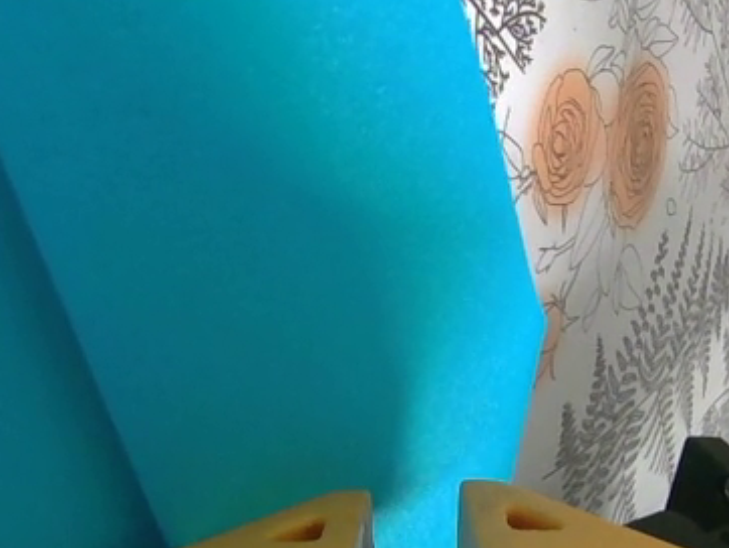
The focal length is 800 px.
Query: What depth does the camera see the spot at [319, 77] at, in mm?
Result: Roughly 78 millimeters from the viewpoint.
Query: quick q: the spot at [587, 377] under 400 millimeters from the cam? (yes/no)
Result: Yes
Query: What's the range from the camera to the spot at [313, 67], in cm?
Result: 7.7 centimeters from the camera.
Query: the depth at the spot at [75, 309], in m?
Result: Somewhere near 0.070 meters.
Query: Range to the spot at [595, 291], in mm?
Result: About 174 millimeters.
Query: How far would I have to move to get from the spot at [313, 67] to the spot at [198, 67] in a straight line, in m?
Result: Approximately 0.013 meters.
